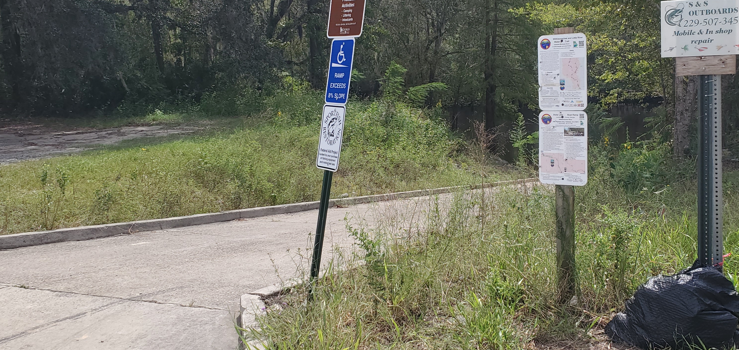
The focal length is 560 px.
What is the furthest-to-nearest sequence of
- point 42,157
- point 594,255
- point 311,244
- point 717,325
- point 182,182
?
point 42,157 → point 182,182 → point 311,244 → point 594,255 → point 717,325

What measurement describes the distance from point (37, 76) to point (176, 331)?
74.2 feet

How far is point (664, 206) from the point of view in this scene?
20.8ft

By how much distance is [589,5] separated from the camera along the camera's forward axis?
1339cm

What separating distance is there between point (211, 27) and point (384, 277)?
963 inches

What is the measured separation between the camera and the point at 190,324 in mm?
4928

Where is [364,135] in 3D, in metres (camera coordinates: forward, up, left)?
(16.90, 1.18, 0.12)

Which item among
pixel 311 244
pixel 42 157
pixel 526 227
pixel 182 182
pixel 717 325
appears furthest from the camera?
pixel 42 157

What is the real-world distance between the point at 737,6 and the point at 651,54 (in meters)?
11.5

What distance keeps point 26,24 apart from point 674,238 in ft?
75.3

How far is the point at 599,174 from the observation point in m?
8.73

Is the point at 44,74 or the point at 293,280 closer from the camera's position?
the point at 293,280

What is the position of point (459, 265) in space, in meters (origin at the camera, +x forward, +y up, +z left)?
(4.90, -0.79, -0.80)

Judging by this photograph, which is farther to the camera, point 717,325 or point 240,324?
point 240,324

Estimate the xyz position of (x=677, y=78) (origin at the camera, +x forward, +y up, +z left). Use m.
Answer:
(10.94, 1.97, -6.29)

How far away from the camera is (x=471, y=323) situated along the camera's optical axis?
3838 millimetres

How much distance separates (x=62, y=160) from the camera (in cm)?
1345

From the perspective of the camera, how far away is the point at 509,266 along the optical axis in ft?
15.1

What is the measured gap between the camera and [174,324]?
495 centimetres

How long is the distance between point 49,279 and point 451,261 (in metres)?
4.35

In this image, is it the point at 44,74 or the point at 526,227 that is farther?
the point at 44,74

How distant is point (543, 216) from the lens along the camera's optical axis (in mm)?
6251

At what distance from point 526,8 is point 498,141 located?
6.89 metres
